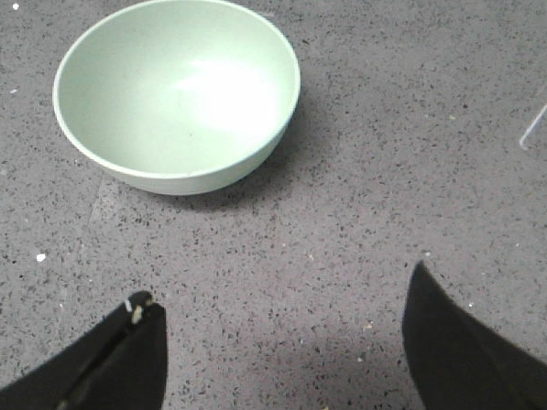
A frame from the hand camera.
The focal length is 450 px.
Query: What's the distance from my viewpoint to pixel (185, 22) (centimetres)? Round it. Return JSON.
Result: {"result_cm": 29}
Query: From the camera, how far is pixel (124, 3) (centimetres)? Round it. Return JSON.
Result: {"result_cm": 36}
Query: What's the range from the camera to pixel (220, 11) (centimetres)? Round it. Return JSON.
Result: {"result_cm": 28}
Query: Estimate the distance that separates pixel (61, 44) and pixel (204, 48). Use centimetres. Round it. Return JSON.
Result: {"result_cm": 12}
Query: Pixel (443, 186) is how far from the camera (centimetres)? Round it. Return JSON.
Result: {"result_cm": 28}
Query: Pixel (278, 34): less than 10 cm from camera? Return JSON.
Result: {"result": false}
